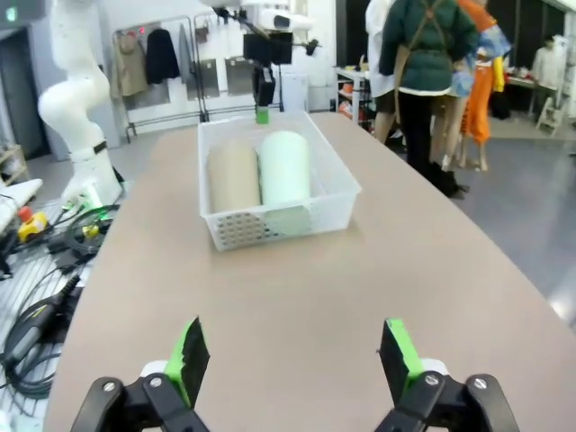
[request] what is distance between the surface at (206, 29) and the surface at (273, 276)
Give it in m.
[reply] 3.767 meters
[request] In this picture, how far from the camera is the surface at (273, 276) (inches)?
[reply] 15.7 inches
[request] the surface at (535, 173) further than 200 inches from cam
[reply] no
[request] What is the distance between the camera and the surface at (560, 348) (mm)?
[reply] 256 millimeters
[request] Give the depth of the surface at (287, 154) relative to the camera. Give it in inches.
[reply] 18.3 inches
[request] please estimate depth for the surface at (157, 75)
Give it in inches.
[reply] 129.6 inches
